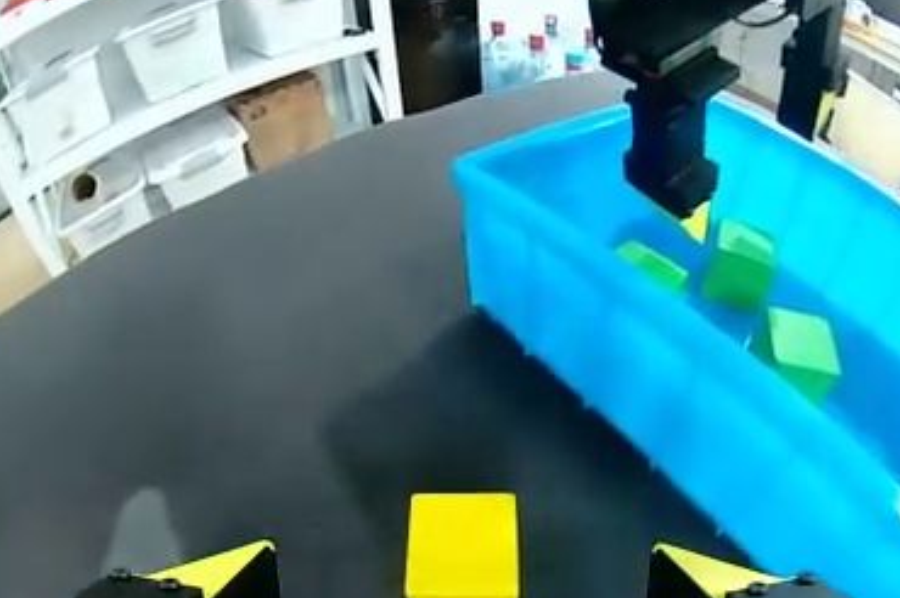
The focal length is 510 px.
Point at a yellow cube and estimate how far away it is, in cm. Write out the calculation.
Position in the image: (465, 557)
Edges: (407, 556), (519, 556)
Span in pixels = 519 − 407 = 112 px
True span ≈ 3.0 cm
Distance = focal length × true span ÷ span in pixels = 510 × 3.0 ÷ 112 = 13.7 cm
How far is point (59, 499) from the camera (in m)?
0.173
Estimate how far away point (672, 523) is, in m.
0.161
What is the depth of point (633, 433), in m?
0.173
